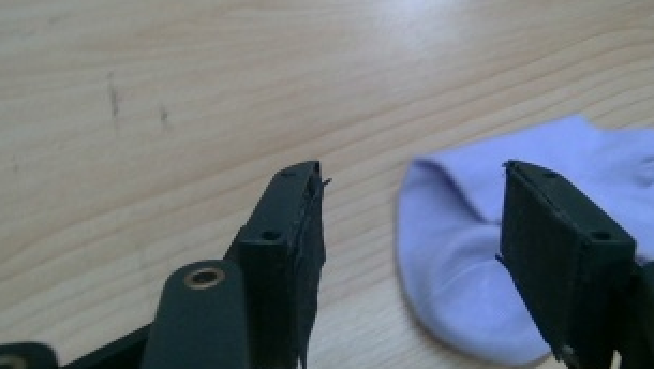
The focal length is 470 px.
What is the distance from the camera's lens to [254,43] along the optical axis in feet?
0.823

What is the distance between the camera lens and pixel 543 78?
0.236 meters

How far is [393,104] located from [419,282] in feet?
0.313

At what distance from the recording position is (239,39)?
25.3cm

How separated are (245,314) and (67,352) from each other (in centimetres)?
13.4

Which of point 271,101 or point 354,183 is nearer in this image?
point 354,183

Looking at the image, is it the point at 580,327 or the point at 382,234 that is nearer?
the point at 580,327

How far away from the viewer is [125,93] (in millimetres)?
232

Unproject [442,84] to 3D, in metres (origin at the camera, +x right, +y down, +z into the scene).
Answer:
(0.060, -0.051, 0.234)

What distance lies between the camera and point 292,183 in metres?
0.096

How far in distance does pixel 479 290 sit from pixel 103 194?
15.6cm

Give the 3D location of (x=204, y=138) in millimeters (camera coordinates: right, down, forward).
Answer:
(-55, -21, 216)

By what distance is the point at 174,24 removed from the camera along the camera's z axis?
259mm

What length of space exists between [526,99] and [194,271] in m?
0.204

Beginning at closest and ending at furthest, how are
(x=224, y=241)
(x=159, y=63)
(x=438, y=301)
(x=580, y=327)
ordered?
(x=580, y=327) → (x=438, y=301) → (x=224, y=241) → (x=159, y=63)

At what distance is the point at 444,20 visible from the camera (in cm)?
26.2

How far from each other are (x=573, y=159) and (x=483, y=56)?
7.8 centimetres

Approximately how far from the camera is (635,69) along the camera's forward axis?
0.239 meters

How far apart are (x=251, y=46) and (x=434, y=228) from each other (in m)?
0.141

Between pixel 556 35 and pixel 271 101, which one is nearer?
pixel 271 101

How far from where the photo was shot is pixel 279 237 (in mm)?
77

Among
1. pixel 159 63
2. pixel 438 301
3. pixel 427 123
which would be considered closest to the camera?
pixel 438 301

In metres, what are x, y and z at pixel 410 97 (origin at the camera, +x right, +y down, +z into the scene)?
(0.042, -0.043, 0.229)
